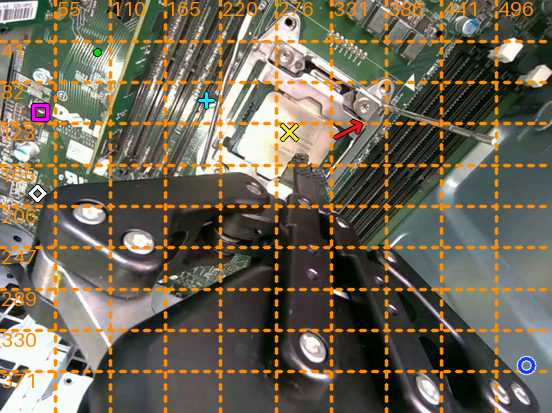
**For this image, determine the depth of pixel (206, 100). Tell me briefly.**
Estimated at 0.172 m.

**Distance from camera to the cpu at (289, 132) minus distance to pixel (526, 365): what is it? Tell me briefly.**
Roughly 0.056 m farther from the camera.

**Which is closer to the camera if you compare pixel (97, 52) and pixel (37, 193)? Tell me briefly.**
Pixel (97, 52), by the look of it.

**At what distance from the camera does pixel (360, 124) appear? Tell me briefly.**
Estimated at 0.173 m.

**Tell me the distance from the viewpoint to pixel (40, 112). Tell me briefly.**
Looks like 0.177 m.

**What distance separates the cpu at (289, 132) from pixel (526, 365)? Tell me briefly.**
That's roughly 0.136 m.

